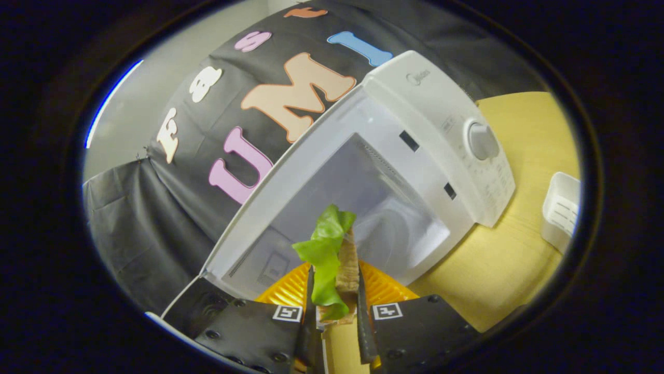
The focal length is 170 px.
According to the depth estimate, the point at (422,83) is 3.4 inches from the camera.
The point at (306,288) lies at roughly 3.6 inches from the camera.
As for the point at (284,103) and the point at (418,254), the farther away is the point at (284,103).
